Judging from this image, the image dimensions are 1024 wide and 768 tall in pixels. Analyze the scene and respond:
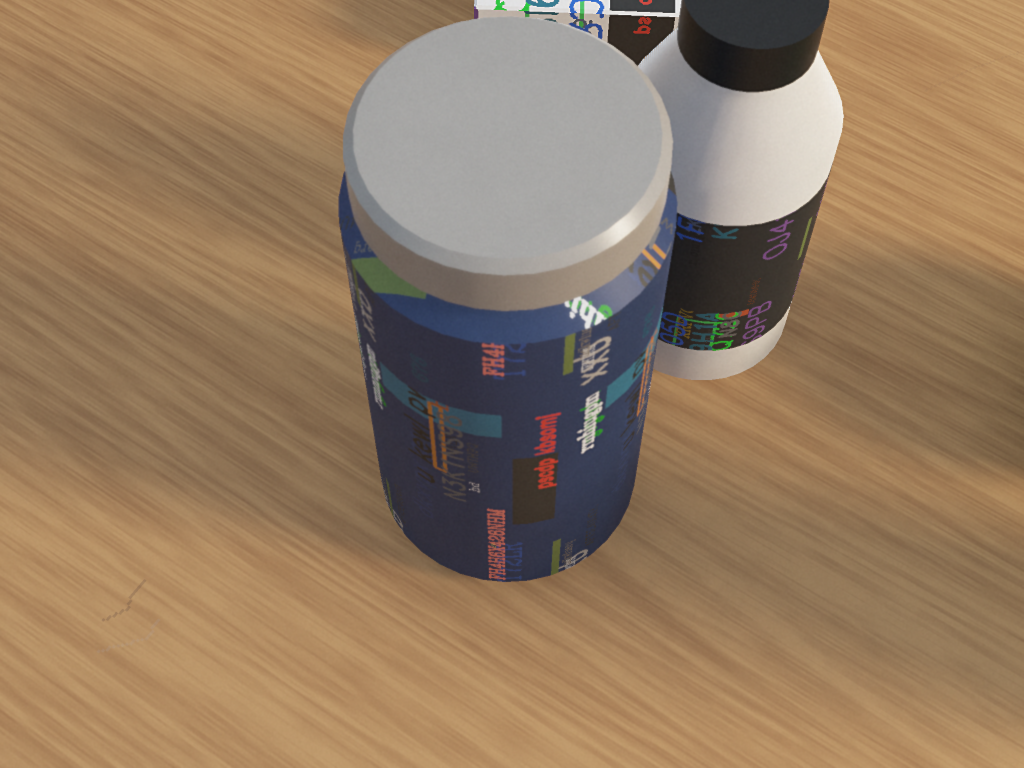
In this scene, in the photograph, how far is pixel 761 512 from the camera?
377 millimetres

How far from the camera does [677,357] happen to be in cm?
38.8

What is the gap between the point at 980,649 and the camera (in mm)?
359

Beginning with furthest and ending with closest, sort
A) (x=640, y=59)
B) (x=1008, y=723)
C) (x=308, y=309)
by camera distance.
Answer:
(x=640, y=59), (x=308, y=309), (x=1008, y=723)

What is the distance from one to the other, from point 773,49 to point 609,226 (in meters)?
0.071

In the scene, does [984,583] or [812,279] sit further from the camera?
[812,279]

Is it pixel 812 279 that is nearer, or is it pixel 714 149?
pixel 714 149

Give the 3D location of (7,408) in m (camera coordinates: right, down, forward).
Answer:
(-0.131, 0.006, 0.392)

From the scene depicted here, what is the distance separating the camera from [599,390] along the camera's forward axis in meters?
0.293

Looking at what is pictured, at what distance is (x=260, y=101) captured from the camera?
17.48 inches

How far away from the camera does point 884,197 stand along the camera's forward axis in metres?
0.427

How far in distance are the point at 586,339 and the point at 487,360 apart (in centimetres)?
1.8

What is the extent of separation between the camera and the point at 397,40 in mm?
456

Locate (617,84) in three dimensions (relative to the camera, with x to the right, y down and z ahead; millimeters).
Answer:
(19, -54, 272)

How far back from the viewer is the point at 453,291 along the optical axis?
260mm

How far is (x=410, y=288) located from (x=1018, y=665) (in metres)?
0.184

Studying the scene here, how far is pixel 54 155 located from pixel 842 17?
0.783 ft
